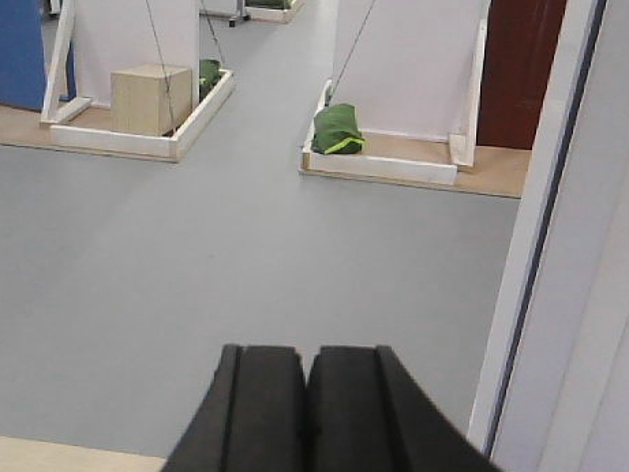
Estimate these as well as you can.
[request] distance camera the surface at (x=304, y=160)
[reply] 260.0 centimetres
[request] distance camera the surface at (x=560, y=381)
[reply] 44.4 centimetres
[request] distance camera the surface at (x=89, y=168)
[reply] 249.2 centimetres
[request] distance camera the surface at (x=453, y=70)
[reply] 282.7 centimetres
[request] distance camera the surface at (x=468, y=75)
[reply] 282.4 centimetres
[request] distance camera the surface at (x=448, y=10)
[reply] 271.9 centimetres
